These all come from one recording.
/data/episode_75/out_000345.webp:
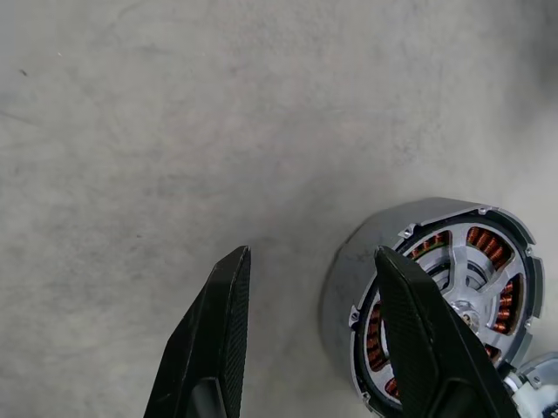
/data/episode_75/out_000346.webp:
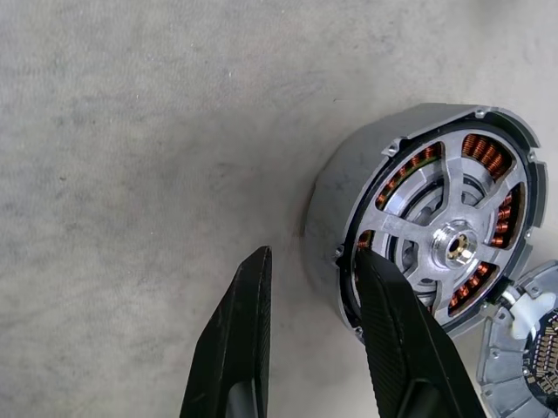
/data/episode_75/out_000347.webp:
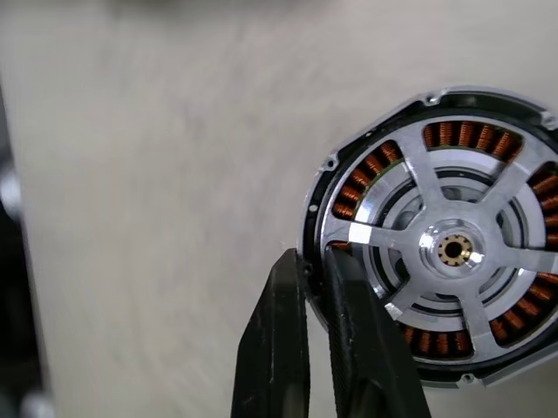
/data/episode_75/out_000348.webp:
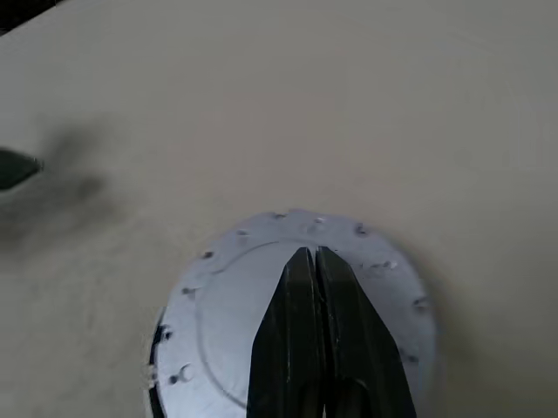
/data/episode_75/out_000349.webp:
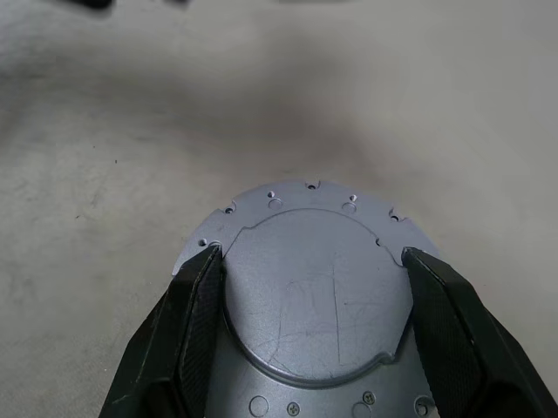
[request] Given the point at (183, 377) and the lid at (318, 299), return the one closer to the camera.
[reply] the point at (183, 377)
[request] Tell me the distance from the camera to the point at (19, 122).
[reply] 152 mm
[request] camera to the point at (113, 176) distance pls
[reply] 142 mm
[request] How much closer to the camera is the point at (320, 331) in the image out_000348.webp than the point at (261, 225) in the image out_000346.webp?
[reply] 45 mm
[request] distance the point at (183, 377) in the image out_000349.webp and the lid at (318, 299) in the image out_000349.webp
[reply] 43 mm
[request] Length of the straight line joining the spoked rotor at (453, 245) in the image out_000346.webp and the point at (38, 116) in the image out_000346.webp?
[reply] 128 mm
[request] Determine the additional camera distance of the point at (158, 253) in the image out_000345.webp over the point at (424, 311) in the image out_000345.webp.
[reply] 42 mm
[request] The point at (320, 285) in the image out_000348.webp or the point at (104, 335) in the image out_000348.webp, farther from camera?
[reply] the point at (104, 335) in the image out_000348.webp
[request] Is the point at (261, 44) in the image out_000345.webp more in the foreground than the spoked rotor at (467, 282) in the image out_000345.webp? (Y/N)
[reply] Y
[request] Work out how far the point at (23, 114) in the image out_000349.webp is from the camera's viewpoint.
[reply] 155 mm
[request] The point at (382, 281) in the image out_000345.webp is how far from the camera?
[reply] 94 mm
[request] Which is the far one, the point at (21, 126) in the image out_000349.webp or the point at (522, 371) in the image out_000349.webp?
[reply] the point at (21, 126) in the image out_000349.webp
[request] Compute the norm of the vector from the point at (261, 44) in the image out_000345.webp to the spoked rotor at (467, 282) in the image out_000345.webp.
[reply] 126 mm
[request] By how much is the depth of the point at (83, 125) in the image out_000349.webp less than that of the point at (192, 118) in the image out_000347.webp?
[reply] 25 mm
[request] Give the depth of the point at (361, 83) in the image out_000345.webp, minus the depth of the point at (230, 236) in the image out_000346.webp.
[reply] 29 mm
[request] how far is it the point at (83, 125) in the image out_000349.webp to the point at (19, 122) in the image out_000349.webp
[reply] 28 mm
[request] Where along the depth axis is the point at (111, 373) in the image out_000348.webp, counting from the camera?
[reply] 140 mm
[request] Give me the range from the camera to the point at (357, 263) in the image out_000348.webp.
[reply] 105 mm
